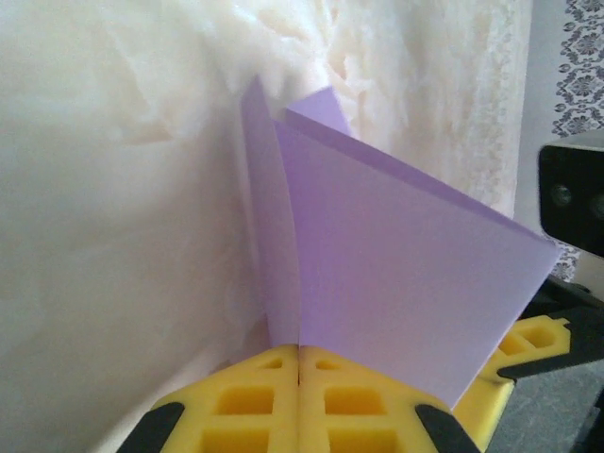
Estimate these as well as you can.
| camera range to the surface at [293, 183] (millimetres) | 111 |
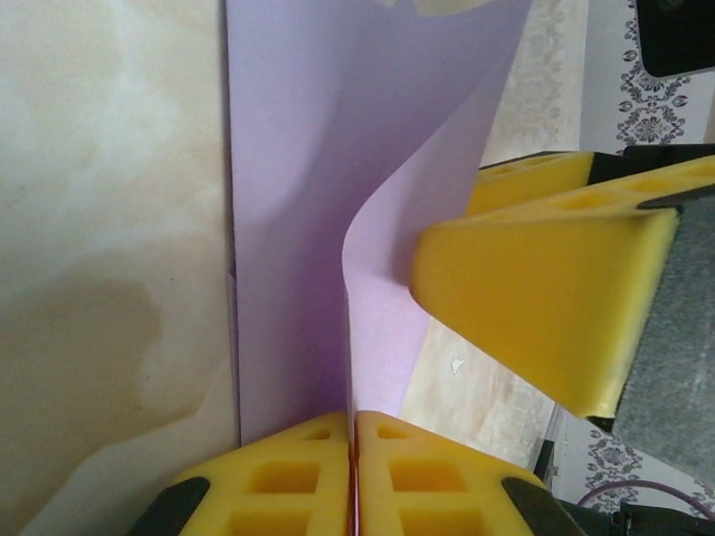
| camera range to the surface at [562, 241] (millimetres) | 67 |
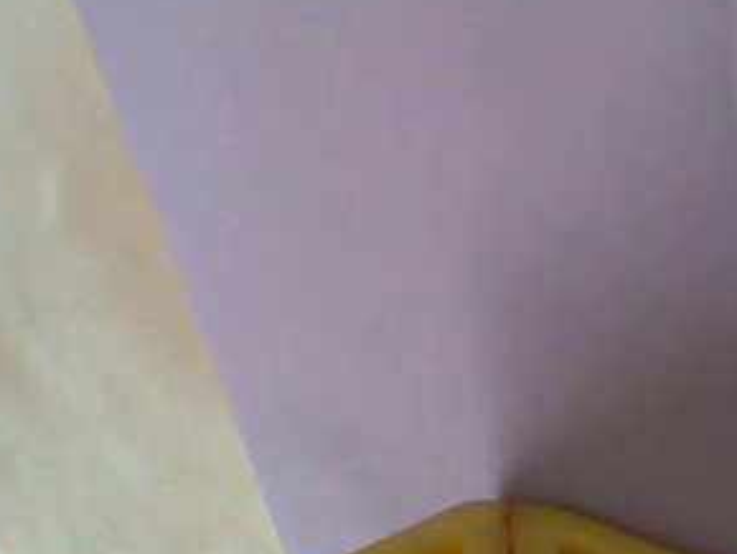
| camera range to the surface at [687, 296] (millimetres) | 78 |
